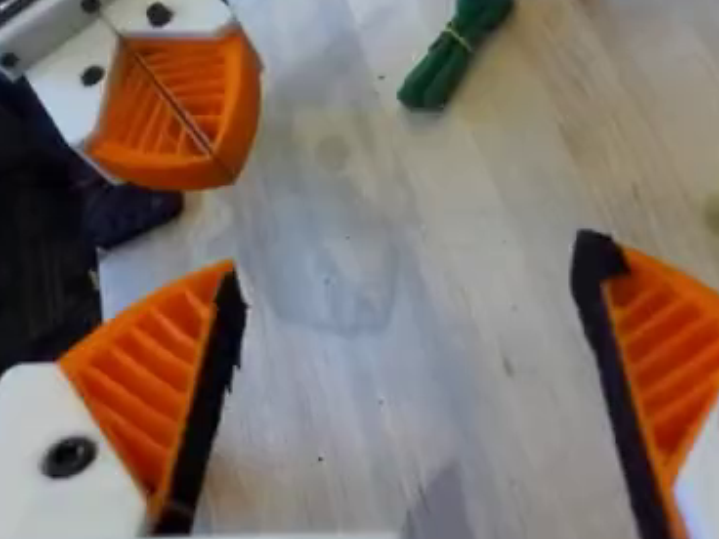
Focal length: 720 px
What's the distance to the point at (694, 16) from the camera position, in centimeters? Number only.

40.5

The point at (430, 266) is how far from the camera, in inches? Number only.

16.0

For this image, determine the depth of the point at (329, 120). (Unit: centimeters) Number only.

47.2

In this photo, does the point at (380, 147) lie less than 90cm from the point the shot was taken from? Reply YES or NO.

YES

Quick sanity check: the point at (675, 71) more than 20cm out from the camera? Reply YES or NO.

YES

